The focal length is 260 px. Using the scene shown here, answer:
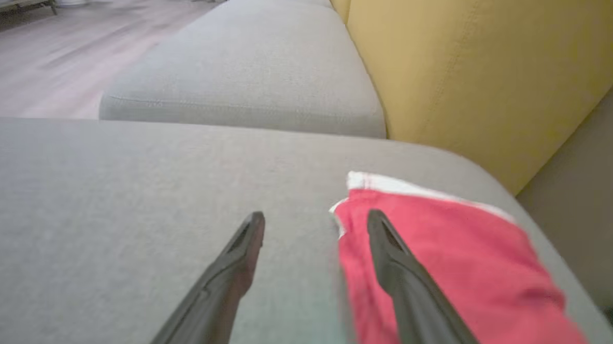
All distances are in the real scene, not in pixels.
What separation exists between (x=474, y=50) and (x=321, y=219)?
1.127 feet

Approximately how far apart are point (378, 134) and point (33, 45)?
90.21 inches

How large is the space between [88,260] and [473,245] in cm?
26.5

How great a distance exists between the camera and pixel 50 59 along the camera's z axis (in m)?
1.457

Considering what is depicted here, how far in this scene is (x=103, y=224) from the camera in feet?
0.620

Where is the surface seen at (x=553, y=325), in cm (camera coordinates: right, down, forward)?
(13.4, 8.3, 12.1)

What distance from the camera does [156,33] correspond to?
195.0cm

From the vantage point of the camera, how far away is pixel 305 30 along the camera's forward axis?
2.634 feet

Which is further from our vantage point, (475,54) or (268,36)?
(268,36)

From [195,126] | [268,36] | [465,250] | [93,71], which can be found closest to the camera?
[465,250]

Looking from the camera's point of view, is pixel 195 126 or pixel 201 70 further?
pixel 201 70

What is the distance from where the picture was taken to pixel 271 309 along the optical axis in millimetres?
156

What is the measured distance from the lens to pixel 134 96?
0.460 metres

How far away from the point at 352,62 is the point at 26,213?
661mm

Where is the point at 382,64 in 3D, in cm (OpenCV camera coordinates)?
(18.2, -25.7, 63.1)

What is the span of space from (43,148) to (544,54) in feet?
2.060

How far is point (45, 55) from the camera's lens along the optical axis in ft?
4.942

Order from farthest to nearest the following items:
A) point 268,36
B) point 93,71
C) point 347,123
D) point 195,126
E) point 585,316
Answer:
point 93,71
point 268,36
point 347,123
point 195,126
point 585,316

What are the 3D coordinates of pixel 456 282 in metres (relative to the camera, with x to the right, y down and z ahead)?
(0.087, 0.063, 0.138)

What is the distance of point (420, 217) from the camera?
185mm

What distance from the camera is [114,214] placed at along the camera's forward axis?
0.197m

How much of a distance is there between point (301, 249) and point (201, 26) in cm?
77.9

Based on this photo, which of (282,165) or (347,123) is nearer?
(282,165)
